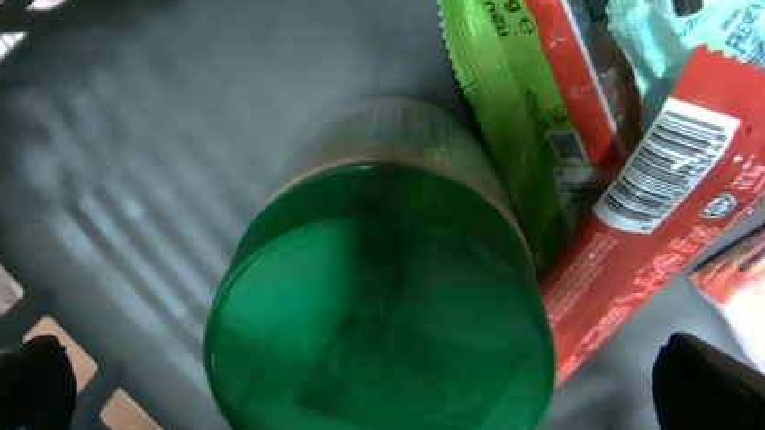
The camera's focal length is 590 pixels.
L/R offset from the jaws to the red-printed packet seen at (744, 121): Right 7 centimetres
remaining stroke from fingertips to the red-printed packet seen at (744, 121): 3 centimetres
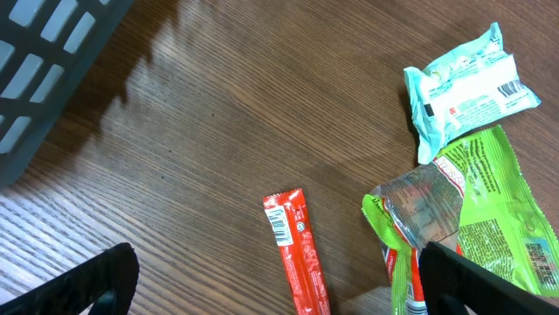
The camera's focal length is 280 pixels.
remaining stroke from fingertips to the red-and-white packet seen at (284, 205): 13 centimetres
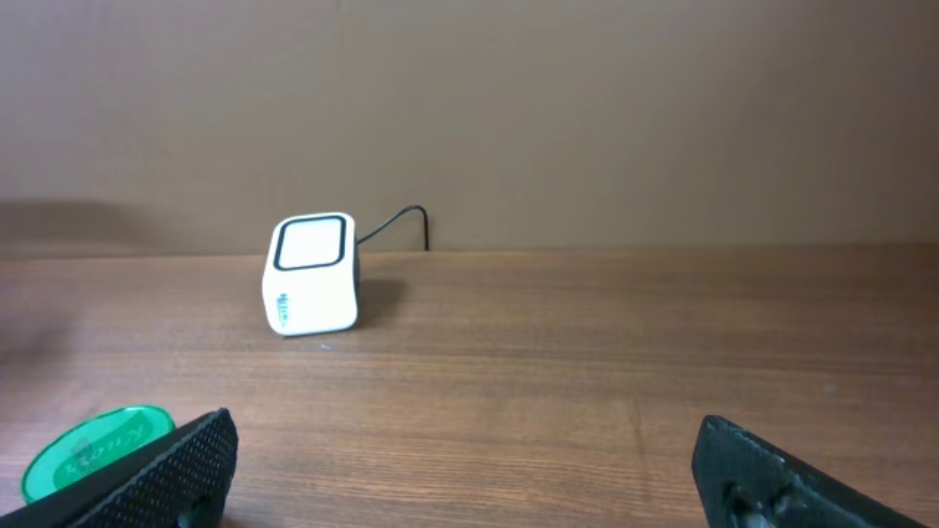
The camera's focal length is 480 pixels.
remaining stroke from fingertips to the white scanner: 35 centimetres
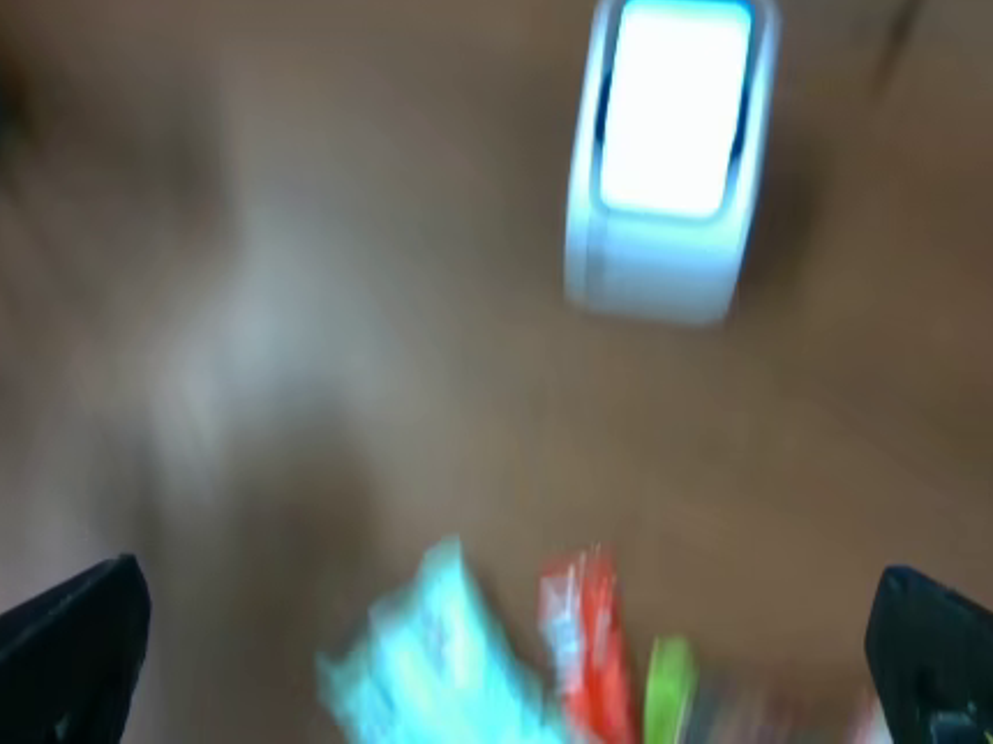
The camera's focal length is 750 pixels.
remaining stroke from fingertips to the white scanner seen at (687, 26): 31 centimetres
